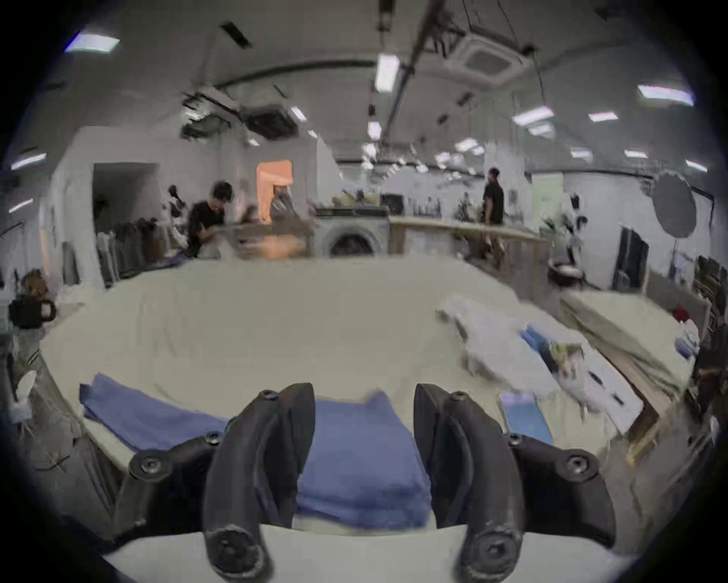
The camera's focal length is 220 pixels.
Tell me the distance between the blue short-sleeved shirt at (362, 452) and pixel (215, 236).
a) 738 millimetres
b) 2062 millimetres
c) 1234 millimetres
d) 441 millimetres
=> b) 2062 millimetres
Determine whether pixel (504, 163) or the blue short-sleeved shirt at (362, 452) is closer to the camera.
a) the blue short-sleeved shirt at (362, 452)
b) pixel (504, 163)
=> a) the blue short-sleeved shirt at (362, 452)
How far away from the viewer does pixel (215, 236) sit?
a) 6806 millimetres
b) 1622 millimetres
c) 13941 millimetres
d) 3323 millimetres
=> b) 1622 millimetres
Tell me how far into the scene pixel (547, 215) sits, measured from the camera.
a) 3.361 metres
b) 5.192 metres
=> a) 3.361 metres
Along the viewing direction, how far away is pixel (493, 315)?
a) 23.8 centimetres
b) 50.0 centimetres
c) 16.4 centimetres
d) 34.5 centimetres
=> b) 50.0 centimetres
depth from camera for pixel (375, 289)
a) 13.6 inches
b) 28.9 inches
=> b) 28.9 inches
